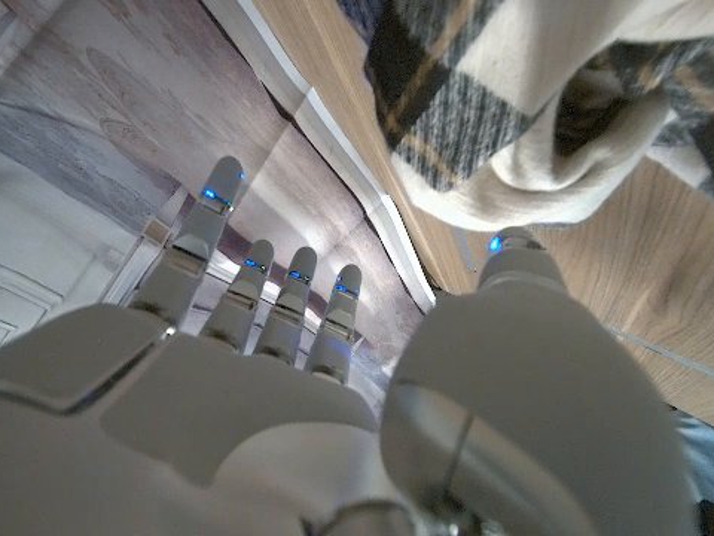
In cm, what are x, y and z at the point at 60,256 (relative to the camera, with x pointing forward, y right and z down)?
(30.1, -30.2, -1.1)

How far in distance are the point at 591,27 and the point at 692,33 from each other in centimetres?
4.5

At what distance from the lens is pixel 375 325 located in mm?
864

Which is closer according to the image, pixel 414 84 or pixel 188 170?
pixel 414 84

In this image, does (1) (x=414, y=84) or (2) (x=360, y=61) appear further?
(2) (x=360, y=61)

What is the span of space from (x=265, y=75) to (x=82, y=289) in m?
0.328

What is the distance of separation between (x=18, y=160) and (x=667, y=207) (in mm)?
570

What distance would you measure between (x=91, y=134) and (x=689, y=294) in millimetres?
637

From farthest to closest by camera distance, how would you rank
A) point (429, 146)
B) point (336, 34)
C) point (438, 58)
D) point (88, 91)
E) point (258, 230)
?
point (258, 230)
point (336, 34)
point (88, 91)
point (429, 146)
point (438, 58)

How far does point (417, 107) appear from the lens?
13.3 centimetres

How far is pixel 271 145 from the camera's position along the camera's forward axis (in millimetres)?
453

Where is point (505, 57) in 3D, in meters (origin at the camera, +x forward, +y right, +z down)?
(0.110, 0.045, -0.060)

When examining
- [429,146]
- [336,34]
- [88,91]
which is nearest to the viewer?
[429,146]

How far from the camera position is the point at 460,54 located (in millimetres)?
112

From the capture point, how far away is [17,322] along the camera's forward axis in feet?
0.940

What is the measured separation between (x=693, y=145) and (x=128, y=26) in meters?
0.448

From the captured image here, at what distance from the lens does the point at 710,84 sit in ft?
0.493

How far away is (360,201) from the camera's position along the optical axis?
1.960 feet

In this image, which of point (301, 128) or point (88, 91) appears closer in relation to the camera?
point (88, 91)

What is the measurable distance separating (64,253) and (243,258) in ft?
0.659

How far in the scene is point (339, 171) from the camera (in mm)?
548

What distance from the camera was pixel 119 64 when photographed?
0.313 m

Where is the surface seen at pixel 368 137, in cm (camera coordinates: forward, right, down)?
(51.2, 1.4, -18.3)
